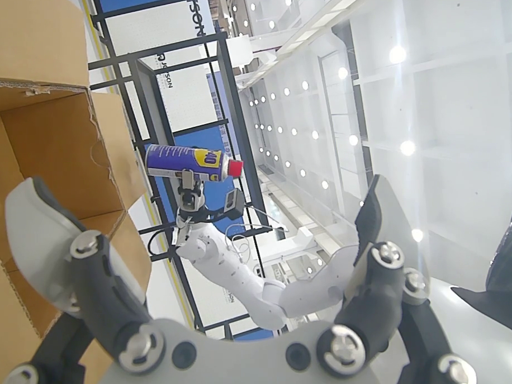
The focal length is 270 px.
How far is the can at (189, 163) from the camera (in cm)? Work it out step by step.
Actual size ≈ 19.5 cm
Endpoints: (145, 159), (242, 168)
Apparent size = √((242 − 145)² + (168 − 159)²) = 97 px
Depth = focal length × actual size / apparent size = 270 × 19.5 / 97 = 54.3 cm
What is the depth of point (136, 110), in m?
2.944
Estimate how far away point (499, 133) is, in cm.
359.1
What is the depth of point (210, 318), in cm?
337.7
